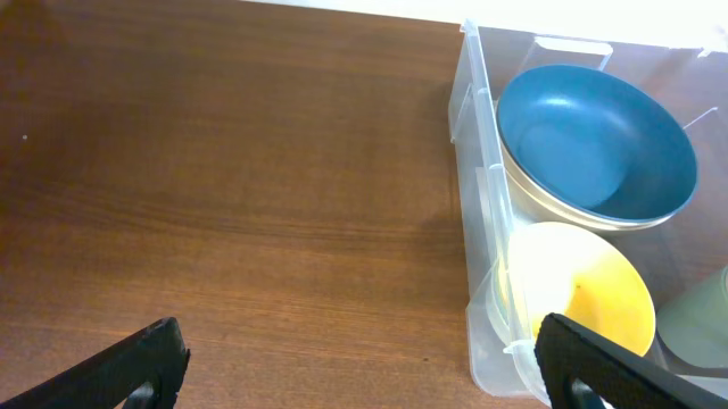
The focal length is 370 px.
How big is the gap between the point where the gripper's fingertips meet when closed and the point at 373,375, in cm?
24.3

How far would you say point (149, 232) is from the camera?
36.6 cm

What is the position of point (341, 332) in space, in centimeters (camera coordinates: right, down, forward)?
(-2.1, 11.3, 32.9)

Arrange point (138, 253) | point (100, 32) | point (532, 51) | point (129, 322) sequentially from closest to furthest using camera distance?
1. point (129, 322)
2. point (138, 253)
3. point (532, 51)
4. point (100, 32)

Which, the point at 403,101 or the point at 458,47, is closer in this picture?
the point at 403,101

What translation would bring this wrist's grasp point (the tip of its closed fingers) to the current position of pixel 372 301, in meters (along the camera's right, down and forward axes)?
(0.008, 0.056, 0.251)

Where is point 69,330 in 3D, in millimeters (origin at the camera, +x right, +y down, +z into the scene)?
(-253, 107, 313)

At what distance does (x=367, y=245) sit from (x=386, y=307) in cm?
6.5

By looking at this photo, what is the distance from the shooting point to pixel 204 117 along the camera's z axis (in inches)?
17.83

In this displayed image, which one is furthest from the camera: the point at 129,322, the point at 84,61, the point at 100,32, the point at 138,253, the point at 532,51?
the point at 100,32

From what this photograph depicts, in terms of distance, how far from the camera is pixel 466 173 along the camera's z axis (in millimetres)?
401

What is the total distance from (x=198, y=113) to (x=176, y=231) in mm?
166

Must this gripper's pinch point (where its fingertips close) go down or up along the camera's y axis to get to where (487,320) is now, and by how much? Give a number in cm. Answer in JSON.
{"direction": "down", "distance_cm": 6.3}

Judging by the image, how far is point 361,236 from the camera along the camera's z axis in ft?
1.249

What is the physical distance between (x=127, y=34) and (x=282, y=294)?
46.2 centimetres

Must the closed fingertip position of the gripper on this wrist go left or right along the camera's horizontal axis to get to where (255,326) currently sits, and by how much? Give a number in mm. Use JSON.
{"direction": "left", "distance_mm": 96}

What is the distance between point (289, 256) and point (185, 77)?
0.301m

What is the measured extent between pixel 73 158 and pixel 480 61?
1.451 feet

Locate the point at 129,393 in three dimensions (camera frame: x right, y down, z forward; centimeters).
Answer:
(-4.7, 3.8, 7.3)

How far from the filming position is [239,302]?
1.104 ft

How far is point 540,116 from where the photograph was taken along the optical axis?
1.440 feet

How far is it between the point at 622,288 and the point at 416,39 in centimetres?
43.9

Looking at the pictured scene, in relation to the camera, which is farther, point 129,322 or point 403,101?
point 403,101

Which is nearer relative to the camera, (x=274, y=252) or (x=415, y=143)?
(x=274, y=252)

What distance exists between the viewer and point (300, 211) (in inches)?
15.41

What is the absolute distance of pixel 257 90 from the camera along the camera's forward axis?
0.484m

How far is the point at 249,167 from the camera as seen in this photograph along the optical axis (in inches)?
16.44
